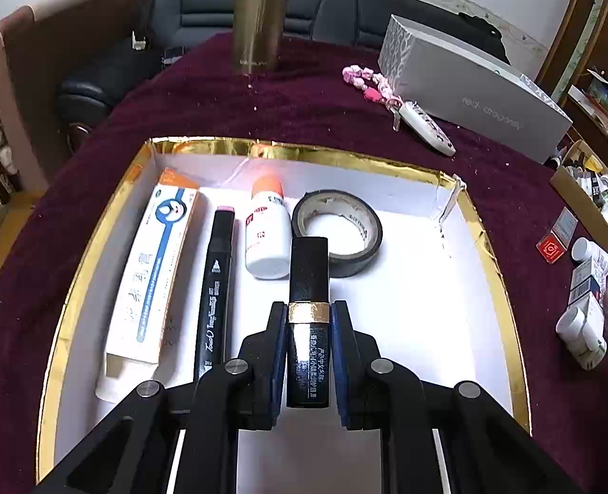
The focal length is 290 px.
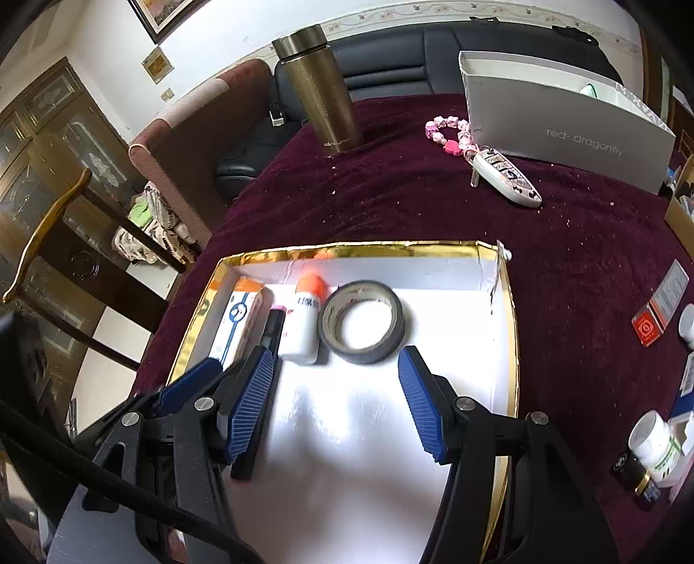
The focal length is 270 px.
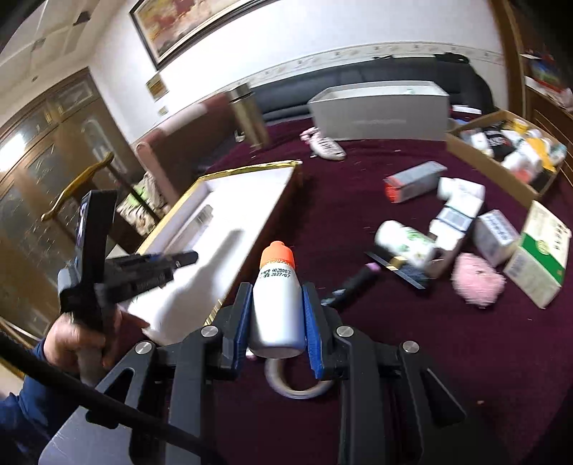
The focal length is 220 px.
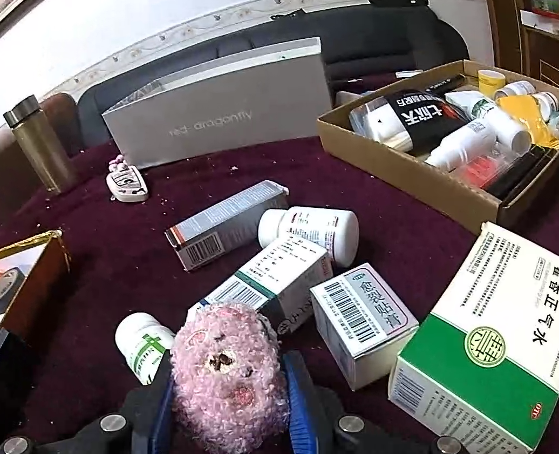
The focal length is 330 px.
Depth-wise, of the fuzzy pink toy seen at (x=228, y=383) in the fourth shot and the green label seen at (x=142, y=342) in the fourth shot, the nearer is the fuzzy pink toy.
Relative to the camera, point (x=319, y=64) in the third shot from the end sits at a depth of 23.9 centimeters.
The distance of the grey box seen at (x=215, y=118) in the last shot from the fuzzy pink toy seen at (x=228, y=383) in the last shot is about 33.9 centimeters.
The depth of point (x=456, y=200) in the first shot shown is 19.4 centimeters.
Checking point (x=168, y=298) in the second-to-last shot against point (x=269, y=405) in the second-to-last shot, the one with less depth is point (x=269, y=405) in the second-to-last shot.
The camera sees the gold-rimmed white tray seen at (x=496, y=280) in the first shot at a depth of 14.8 centimeters.
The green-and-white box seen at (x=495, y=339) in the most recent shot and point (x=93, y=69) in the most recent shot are 199.0 centimeters apart.
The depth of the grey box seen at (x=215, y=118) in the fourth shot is 37.4 centimeters.
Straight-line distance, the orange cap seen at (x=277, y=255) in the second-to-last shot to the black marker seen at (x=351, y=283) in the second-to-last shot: 10.0 centimeters.
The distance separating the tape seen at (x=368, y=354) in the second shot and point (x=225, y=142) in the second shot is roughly 134.0 centimeters.
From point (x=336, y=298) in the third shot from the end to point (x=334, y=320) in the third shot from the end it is 1.7 centimeters.
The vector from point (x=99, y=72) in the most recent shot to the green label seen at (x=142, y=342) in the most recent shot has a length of 187.0 centimeters.
